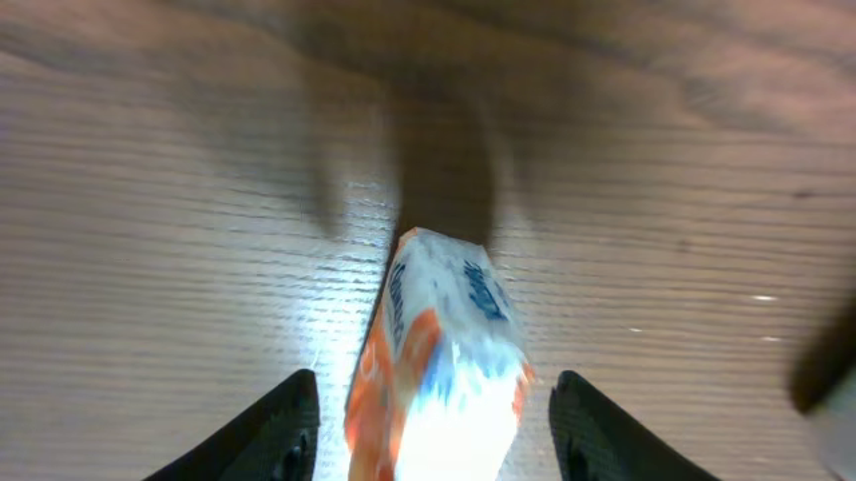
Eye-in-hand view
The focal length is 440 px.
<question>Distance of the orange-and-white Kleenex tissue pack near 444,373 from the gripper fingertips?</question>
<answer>About 0.020m straight-line.</answer>
